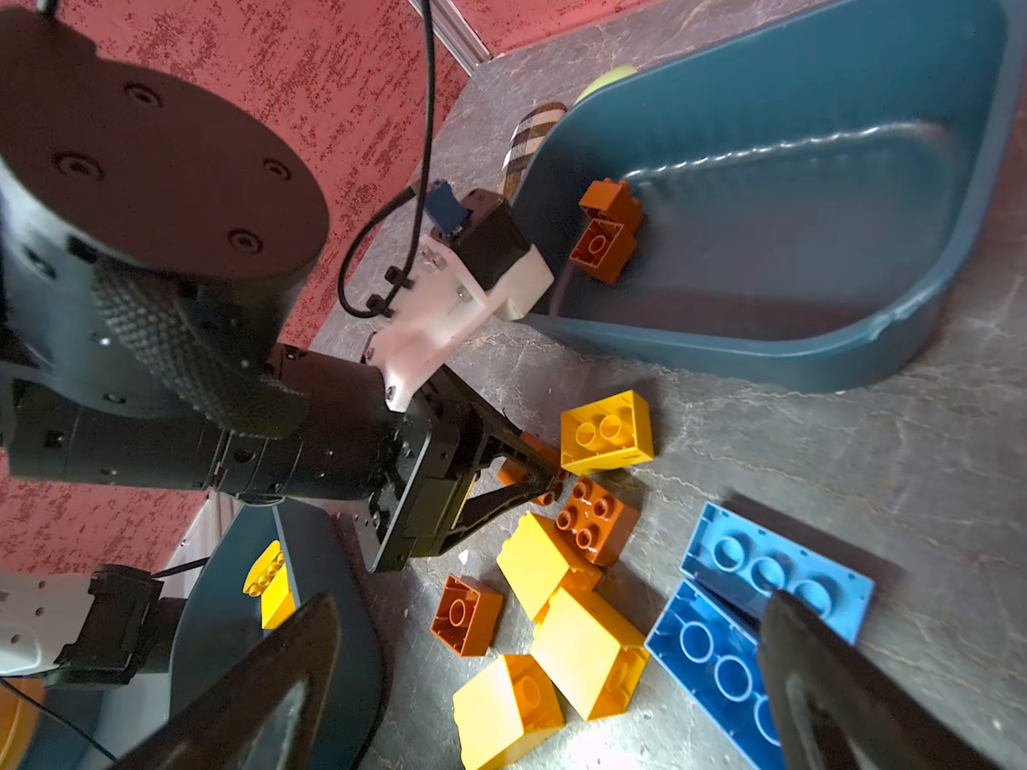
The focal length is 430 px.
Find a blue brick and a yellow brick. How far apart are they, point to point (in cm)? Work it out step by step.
Blue brick: at (739, 559), depth: about 18.0 cm
Yellow brick: at (543, 565), depth: about 21.6 cm
Gap across the image: about 8.3 cm
Depth gap = 21.6 - 18.0 = 3.6 cm
Total distance = sqrt(gap across the image^2 + depth gap^2) = sqrt(8.3^2 + 3.6^2) = 9.0 cm
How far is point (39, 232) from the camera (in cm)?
8.0
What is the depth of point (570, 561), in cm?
21.2
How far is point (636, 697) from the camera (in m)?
0.196
